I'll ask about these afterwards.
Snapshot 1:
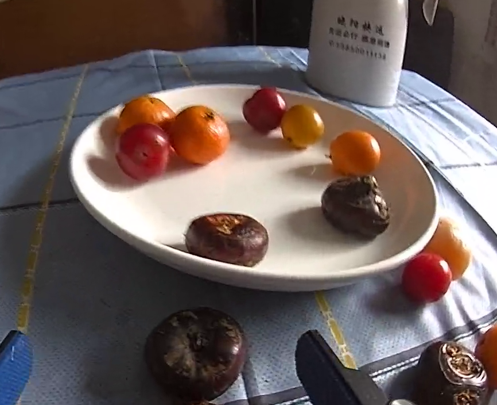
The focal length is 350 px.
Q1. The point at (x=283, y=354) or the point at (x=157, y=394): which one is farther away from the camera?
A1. the point at (x=283, y=354)

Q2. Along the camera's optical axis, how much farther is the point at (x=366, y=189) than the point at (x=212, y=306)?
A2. 36 mm

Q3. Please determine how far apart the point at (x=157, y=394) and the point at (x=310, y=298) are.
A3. 94 mm

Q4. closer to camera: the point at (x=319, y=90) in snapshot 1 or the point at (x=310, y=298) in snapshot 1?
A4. the point at (x=310, y=298) in snapshot 1

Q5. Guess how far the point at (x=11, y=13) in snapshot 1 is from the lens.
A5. 813 mm

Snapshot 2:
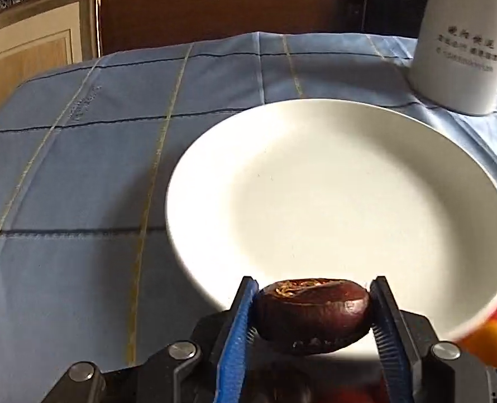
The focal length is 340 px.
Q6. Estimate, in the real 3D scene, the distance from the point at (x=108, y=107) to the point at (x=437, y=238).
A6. 394 mm

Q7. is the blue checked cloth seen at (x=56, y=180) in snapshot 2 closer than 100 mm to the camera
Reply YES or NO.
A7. NO

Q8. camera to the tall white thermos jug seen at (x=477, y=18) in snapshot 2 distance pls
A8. 297 mm

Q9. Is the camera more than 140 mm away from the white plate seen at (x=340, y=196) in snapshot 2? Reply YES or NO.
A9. YES

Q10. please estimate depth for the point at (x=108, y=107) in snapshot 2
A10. 401 mm

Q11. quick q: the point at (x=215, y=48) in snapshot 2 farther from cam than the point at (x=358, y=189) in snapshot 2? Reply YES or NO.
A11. YES

